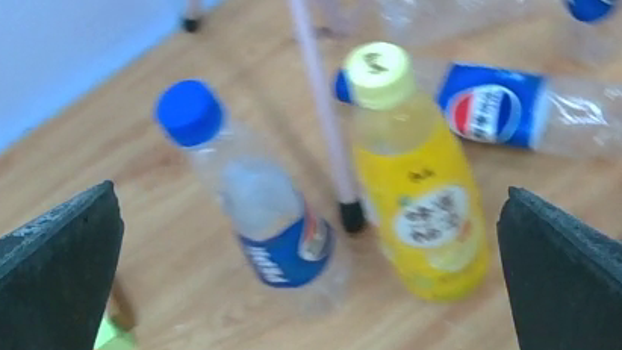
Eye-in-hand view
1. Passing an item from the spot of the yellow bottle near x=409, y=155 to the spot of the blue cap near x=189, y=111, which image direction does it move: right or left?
left
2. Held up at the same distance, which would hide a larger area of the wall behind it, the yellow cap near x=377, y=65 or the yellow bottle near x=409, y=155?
the yellow bottle
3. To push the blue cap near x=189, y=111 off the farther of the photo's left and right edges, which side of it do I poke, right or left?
left
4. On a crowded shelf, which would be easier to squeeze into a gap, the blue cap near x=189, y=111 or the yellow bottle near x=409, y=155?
the blue cap
